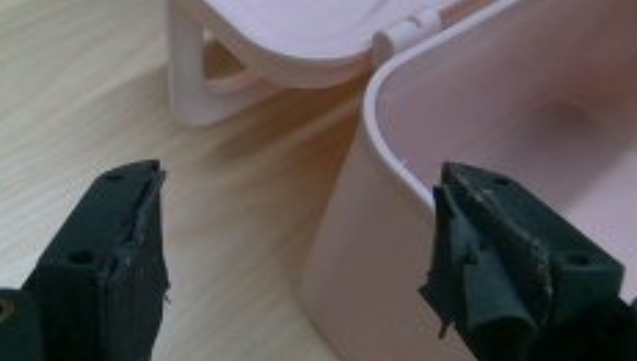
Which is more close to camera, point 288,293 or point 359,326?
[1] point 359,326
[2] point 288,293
1

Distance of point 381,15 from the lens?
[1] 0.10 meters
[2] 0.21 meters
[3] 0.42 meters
2

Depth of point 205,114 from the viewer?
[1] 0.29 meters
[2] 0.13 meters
1

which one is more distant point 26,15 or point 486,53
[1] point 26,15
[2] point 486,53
1

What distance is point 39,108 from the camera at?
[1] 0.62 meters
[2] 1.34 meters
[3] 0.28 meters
3

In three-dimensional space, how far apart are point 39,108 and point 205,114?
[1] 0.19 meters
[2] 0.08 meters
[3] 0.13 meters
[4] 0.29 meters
2

